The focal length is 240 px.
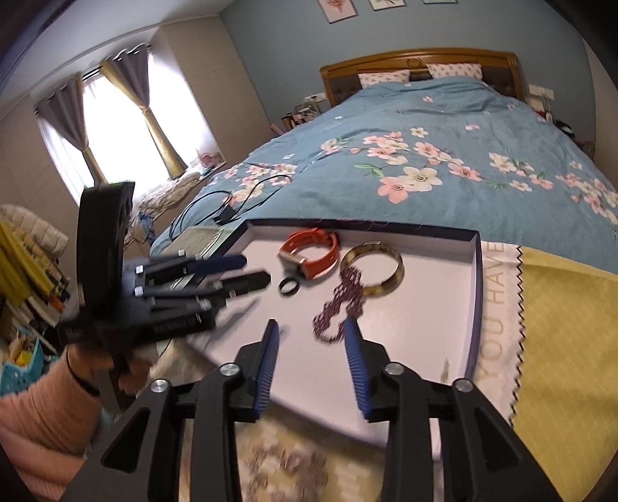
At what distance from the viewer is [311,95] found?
6.683 ft

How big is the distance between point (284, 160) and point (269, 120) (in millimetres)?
2091

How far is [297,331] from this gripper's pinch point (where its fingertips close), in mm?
82

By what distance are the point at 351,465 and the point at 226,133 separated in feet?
8.953

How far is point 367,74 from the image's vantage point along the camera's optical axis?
4.799 feet

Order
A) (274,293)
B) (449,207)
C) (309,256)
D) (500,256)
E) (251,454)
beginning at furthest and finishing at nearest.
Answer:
1. (449,207)
2. (309,256)
3. (274,293)
4. (500,256)
5. (251,454)

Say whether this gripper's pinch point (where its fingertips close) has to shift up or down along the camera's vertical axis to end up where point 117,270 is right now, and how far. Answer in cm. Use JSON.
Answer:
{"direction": "up", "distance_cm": 3.4}

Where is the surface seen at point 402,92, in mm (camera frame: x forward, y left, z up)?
(1247, -653, 1238)

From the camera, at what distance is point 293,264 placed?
246 mm

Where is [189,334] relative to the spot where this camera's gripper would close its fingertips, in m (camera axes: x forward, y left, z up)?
(0.004, 0.078, -0.007)

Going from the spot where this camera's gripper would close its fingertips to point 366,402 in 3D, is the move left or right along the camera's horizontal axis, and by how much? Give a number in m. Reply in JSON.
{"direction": "right", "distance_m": 0.017}

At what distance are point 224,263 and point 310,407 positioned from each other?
0.504ft

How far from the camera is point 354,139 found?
0.666m

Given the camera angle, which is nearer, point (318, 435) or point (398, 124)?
point (318, 435)

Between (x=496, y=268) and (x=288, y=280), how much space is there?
214 millimetres

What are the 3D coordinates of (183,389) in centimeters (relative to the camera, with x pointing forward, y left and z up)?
(6.9, 4.6, -4.4)

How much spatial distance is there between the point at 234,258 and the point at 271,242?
0.101m

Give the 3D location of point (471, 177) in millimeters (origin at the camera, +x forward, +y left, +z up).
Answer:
(414, -360, 202)

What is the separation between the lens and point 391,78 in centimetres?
134.2

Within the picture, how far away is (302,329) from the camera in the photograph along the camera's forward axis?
0.683 feet

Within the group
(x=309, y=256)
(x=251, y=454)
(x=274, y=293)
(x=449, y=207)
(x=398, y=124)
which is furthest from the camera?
(x=398, y=124)

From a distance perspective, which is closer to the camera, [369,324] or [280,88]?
[369,324]

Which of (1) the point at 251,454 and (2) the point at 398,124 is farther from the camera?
(2) the point at 398,124

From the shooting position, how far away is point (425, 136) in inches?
24.35

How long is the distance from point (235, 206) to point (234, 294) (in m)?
0.635

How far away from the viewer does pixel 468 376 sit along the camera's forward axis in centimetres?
10.8

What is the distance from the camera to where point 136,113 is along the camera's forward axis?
154.9 centimetres
